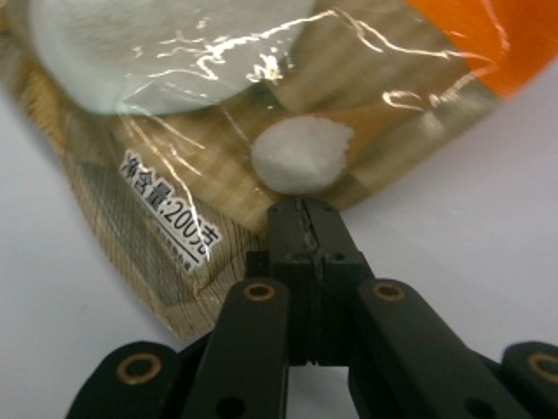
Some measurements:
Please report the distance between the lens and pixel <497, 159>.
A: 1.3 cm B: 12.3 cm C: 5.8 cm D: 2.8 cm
B
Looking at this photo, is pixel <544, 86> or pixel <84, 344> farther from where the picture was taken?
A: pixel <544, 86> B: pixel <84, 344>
A
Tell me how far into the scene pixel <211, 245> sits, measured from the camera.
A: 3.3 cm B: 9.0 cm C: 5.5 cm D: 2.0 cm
B
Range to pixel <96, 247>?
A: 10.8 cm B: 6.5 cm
A
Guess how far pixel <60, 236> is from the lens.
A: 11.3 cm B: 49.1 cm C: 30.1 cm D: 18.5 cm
A
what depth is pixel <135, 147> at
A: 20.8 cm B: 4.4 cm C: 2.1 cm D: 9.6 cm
D
